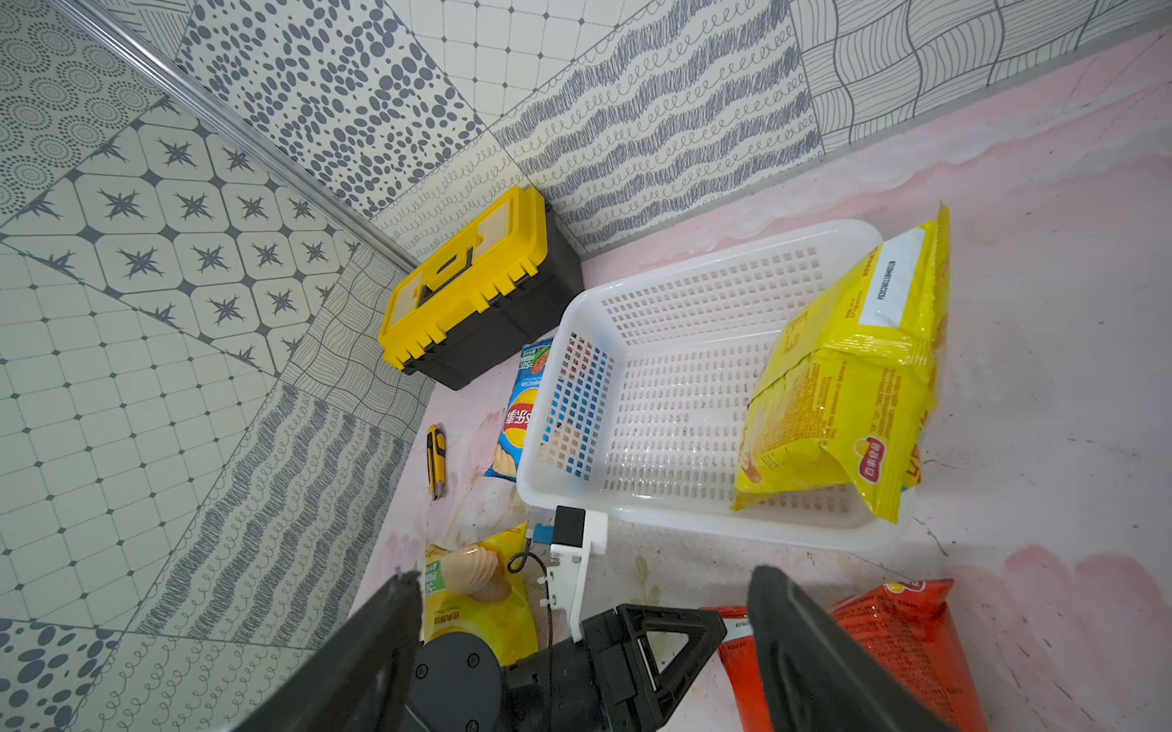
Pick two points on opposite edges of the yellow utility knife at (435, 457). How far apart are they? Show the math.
Real span ≈ 13.4 cm
Opposite edges: (435, 425), (435, 499)
Apparent span = 499 - 425 = 74 px
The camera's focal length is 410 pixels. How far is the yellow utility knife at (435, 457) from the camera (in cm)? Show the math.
Distance = focal length * real span / apparent span = 410 * 13.4 / 74 = 74.2 cm
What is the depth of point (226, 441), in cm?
64.3
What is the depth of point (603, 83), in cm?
55.4
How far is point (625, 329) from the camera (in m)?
0.553
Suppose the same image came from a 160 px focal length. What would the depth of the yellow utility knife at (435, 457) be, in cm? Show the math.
Distance = focal length * real span / apparent span = 160 * 13.4 / 74 = 29.0 cm
